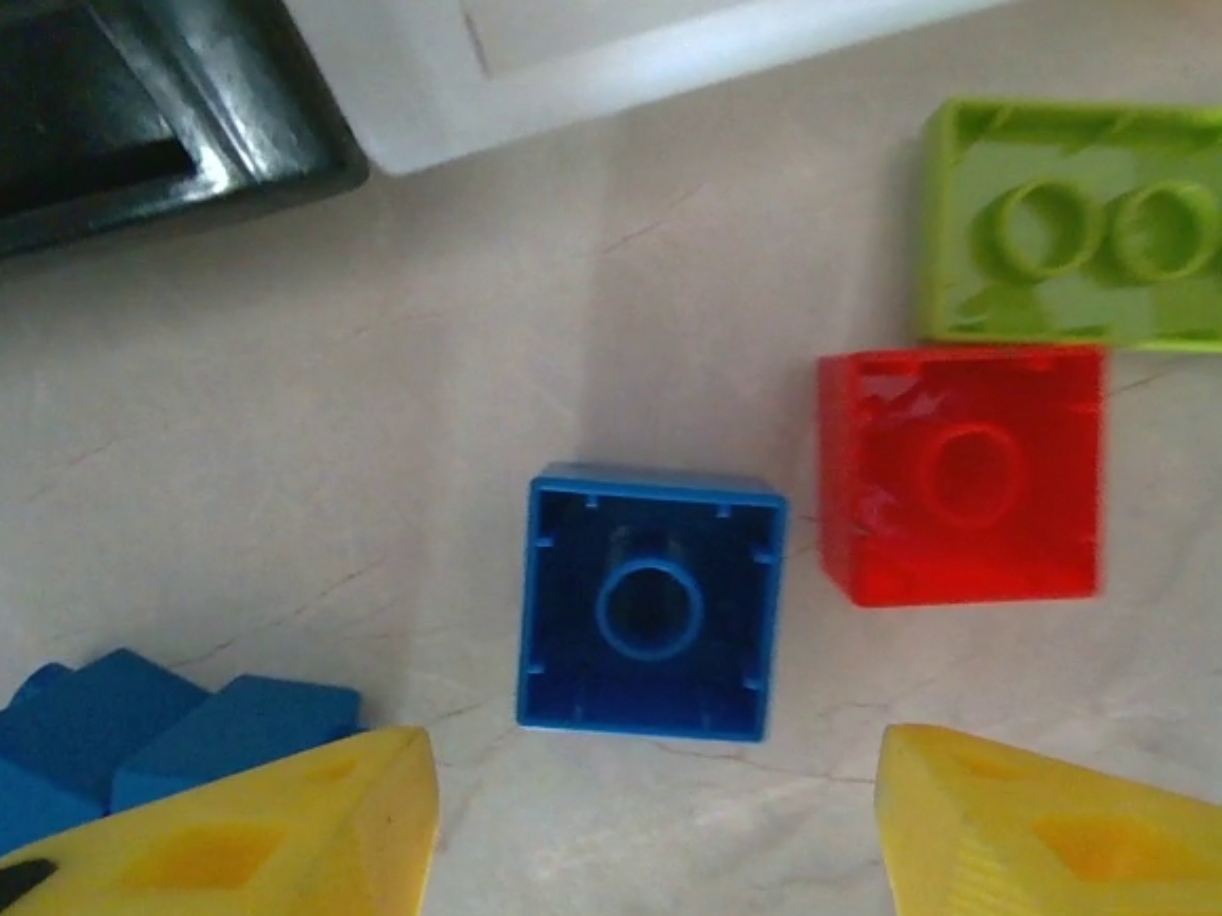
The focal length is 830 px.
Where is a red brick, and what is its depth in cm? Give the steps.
Location: (959, 473)
Edge pixels: (963, 347), (963, 602)
Apparent span = 602 − 347 = 255 px
Real span ≈ 3.2 cm
Depth = focal length × real span ÷ apparent span = 830 × 3.2 ÷ 255 = 10.4 cm
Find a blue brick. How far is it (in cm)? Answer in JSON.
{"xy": [651, 606], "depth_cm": 10.8}
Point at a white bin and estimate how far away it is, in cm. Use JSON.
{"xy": [619, 32], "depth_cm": 8.4}
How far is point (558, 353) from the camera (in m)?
0.122
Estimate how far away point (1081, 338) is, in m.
0.109
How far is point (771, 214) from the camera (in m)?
0.121
